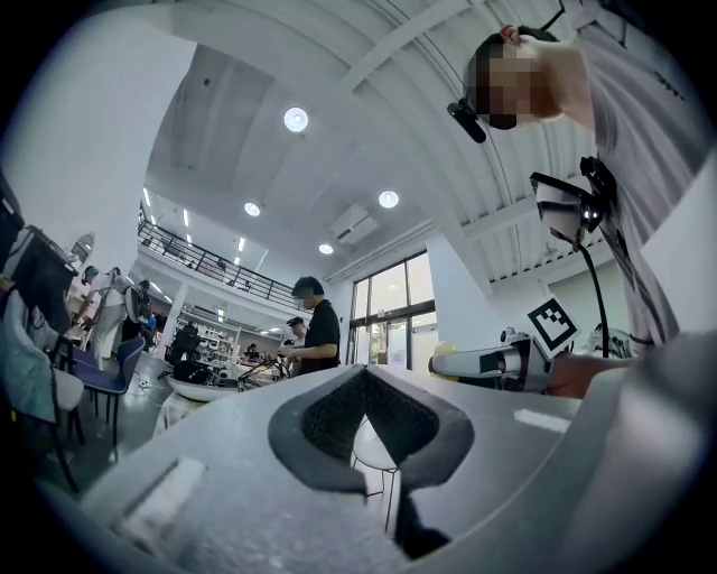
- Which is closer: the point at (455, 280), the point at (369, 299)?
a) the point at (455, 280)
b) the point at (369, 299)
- a
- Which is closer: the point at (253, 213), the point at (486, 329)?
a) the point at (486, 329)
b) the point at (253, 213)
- a
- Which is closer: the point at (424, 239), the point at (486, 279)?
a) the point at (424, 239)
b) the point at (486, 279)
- b
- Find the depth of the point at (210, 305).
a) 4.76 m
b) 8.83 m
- a
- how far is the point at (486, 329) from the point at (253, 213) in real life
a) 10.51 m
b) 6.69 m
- b
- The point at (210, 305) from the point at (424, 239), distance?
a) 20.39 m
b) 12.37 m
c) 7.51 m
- c
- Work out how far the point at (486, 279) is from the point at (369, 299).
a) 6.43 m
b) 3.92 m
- b
